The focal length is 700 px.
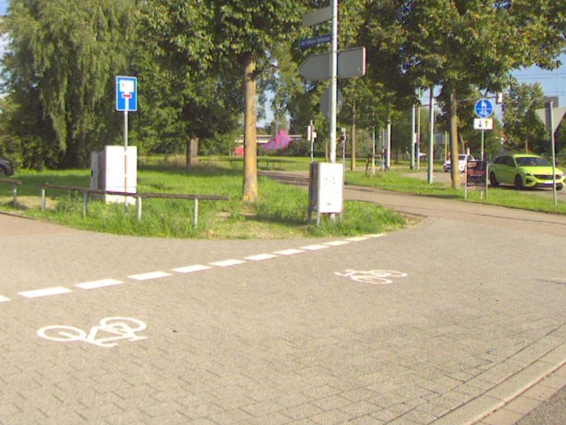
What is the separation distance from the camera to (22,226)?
13522mm

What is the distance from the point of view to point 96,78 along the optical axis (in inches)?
1310

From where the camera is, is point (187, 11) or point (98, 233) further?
point (187, 11)

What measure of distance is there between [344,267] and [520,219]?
8765mm

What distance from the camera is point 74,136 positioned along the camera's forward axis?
38.1 m

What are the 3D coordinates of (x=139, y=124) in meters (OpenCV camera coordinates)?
(-6.95, -4.10, 33.02)

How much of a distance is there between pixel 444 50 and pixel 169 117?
46.5ft

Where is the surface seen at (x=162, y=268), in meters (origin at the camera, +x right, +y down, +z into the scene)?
(-1.48, 0.66, 8.49)

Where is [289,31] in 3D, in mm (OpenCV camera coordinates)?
(122, -3699, 14672)

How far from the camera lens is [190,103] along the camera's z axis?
32309 millimetres

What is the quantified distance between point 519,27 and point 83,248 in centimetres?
1816

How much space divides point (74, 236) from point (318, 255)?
4587 millimetres

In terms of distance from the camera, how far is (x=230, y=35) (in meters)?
14.8

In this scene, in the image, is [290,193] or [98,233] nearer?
[98,233]

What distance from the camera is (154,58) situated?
14.9 meters

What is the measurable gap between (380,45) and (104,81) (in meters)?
15.2

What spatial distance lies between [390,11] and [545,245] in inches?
516

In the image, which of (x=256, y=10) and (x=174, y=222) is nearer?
(x=174, y=222)

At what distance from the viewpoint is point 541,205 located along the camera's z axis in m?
19.6

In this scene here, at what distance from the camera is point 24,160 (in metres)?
37.8

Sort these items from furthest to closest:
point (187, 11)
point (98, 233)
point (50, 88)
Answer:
point (50, 88)
point (187, 11)
point (98, 233)

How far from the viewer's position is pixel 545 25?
22.8 meters

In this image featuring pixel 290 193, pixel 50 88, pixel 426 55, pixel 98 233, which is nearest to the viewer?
pixel 98 233
